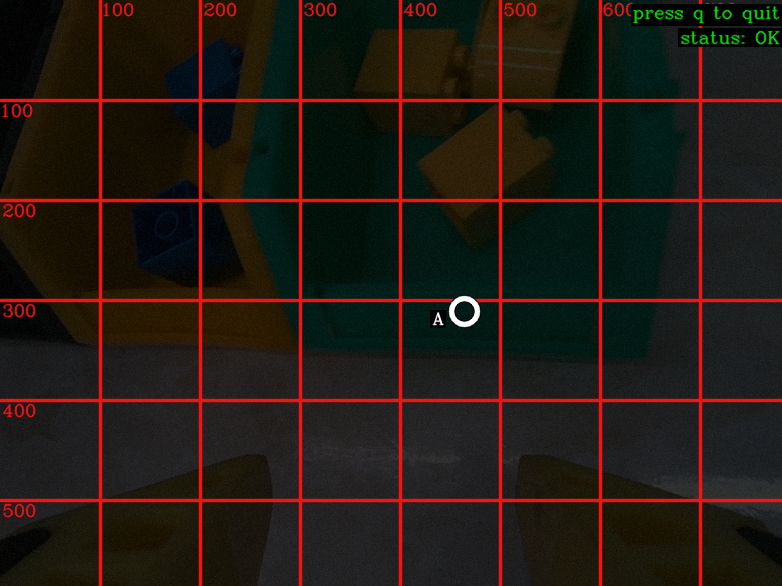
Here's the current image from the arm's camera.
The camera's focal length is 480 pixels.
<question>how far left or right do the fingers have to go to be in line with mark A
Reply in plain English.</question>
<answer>2.4 cm right, more or less.</answer>
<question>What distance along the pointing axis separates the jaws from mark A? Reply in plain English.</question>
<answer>Around 7.1 cm forward.</answer>
